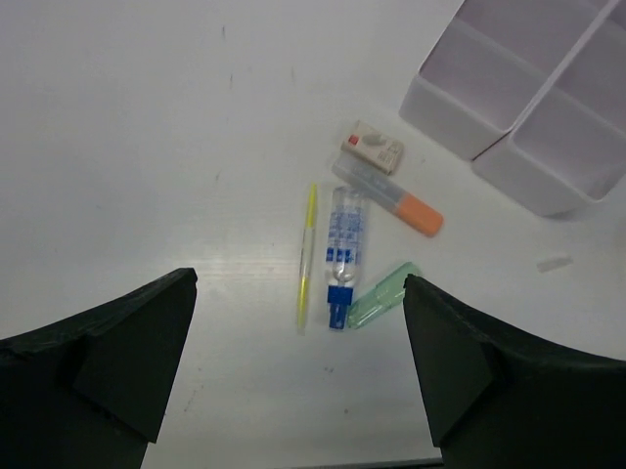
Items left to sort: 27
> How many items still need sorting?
There are 27 items left to sort.
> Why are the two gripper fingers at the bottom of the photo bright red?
They aren't red; the two gripper fingers are black.
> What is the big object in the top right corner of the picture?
It's a whitish box or tray divided into compartments.
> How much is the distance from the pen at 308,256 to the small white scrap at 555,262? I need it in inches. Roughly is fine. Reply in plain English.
That's roughly 10 in.
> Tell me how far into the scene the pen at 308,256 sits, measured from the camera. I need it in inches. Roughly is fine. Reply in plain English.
It's roughly 14 in from the lens.
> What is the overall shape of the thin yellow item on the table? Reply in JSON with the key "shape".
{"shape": "long and thin, like a stick"}
